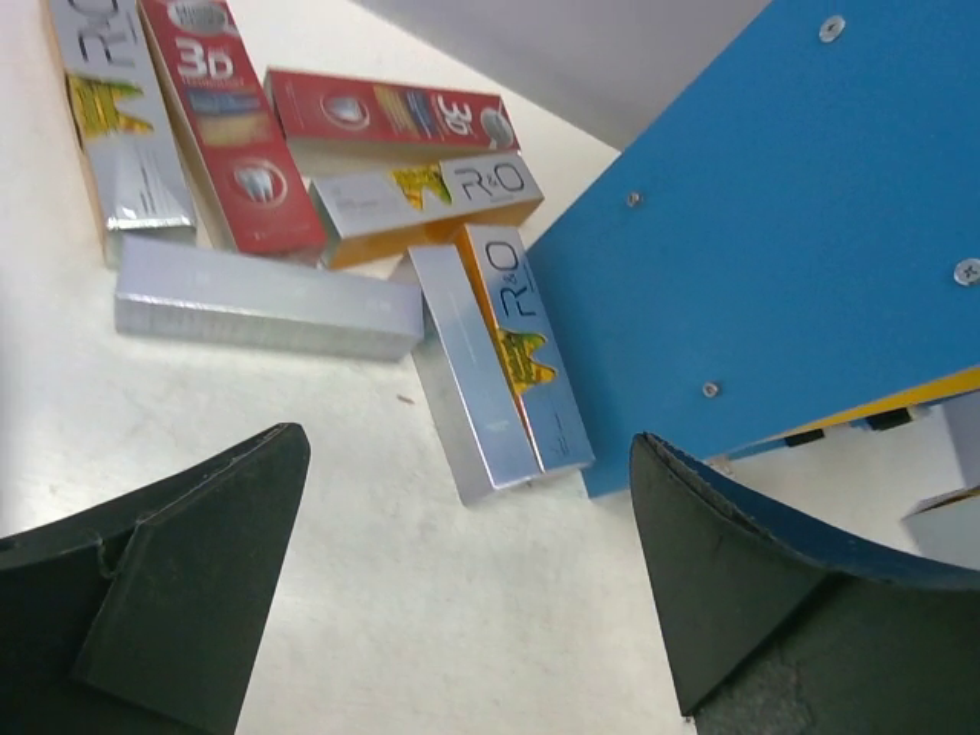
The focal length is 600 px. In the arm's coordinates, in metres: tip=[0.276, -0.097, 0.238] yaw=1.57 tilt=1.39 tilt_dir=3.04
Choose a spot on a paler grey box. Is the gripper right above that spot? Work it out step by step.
Paler grey box: at (133, 176)
Where the gripper would land: (274, 568)
Offset right in the picture ≈ -0.117 m
Offset up in the picture ≈ 0.189 m
Picture right, in the arm's axes = (cos(yaw), sin(yaw)) = (cos(1.57), sin(1.57)) = (0.001, 1.000)
Picture up, in the arm's axes = (-sin(yaw), cos(yaw)) = (-1.000, 0.001)
Move = offset right × picture right + offset up × picture up = -0.117 × (0.001, 1.000) + 0.189 × (-1.000, 0.001) = (-0.189, -0.117) m
Goal = tip + move = (0.276, -0.097) + (-0.189, -0.117) = (0.087, -0.214) m
Distance to move = √((-0.189)² + (-0.117)²) = 0.222 m
Lined up (within 0.02 m)? 0.222 ≥ 0.02, so no
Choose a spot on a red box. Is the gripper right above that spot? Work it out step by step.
Red box: at (264, 210)
Where the gripper would land: (274, 568)
Offset right in the picture ≈ -0.049 m
Offset up in the picture ≈ 0.196 m
Picture right, in the arm's axes = (cos(yaw), sin(yaw)) = (cos(1.57), sin(1.57)) = (0.001, 1.000)
Picture up, in the arm's axes = (-sin(yaw), cos(yaw)) = (-1.000, 0.001)
Move = offset right × picture right + offset up × picture up = -0.049 × (0.001, 1.000) + 0.196 × (-1.000, 0.001) = (-0.196, -0.049) m
Goal = tip + move = (0.276, -0.097) + (-0.196, -0.049) = (0.080, -0.146) m
Distance to move = √((-0.196)² + (-0.049)²) = 0.202 m
Lined up (within 0.02 m)? 0.202 ≥ 0.02, so no
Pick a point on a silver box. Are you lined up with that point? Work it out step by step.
Silver box: at (178, 291)
Where the gripper would land: (274, 568)
Offset right in the picture ≈ -0.080 m
Offset up in the picture ≈ 0.125 m
Picture right, in the arm's axes = (cos(yaw), sin(yaw)) = (cos(1.57), sin(1.57)) = (0.001, 1.000)
Picture up, in the arm's axes = (-sin(yaw), cos(yaw)) = (-1.000, 0.001)
Move = offset right × picture right + offset up × picture up = -0.080 × (0.001, 1.000) + 0.125 × (-1.000, 0.001) = (-0.125, -0.080) m
Goal = tip + move = (0.276, -0.097) + (-0.125, -0.080) = (0.151, -0.177) m
Distance to move = √((-0.125)² + (-0.080)²) = 0.148 m
Lined up (within 0.02 m)? 0.148 ≥ 0.02, so no
